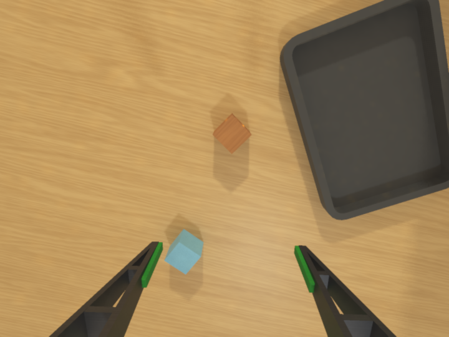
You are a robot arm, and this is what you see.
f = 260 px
how much to move the arm left or right and up or down so it lines up with the tray at 373,105
Measure in m. Roughly is fine. Leave out the unit. Count right and up as positive.
(0.14, 0.08)

Give the distance from the end effector fingertips to the cube at 232,133. Measure in m. Roughly is fine. Leave out the unit.
0.12

In the wrist image, what vertical offset does the cube at 184,251 have from the end effector's pointing axis? Measure in m. Roughly is fine. Leave out the unit. Count up as positive.
-0.07

Quick sanity check: is the point at 413,312 closer than 0.7 meters to the end effector tips? Reply YES or NO.
YES

